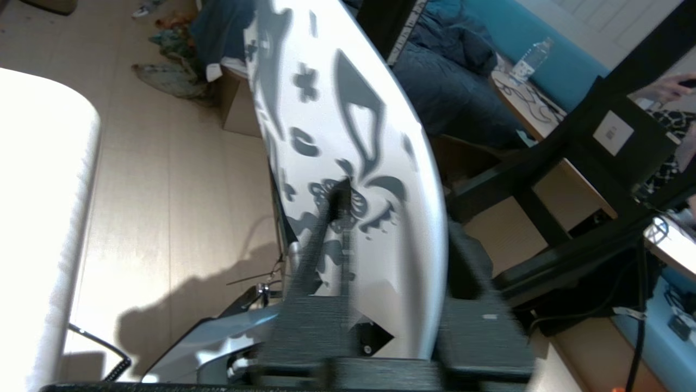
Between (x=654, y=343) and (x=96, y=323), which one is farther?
(x=654, y=343)

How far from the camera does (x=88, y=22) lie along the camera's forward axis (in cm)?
149.9

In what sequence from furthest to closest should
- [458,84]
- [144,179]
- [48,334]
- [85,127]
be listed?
[458,84] → [144,179] → [85,127] → [48,334]

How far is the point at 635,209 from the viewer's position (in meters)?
0.21

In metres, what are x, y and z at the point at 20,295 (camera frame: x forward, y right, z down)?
(0.179, -0.169, 0.049)

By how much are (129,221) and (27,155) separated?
2.963ft

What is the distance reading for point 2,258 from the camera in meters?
0.18

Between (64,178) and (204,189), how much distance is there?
1.05m

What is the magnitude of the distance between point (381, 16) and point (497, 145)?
1.53 metres

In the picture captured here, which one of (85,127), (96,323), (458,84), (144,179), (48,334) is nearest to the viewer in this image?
(48,334)

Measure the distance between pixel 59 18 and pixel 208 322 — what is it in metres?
1.51

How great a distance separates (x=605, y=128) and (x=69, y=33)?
72.44 inches

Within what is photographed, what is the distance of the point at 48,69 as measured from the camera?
1225 mm

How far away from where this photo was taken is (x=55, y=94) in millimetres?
269

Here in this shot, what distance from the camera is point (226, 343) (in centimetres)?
69.2

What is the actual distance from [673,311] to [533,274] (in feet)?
5.66

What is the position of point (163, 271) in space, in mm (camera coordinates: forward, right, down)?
(970, -516, 198)

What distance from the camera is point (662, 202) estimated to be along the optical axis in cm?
20.0

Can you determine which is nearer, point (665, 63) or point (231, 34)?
point (665, 63)

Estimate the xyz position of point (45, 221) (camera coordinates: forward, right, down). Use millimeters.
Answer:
(210, -183, 13)

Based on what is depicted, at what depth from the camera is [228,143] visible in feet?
4.78

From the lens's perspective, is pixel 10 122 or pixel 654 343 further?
pixel 654 343

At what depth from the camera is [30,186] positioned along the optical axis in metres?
0.21
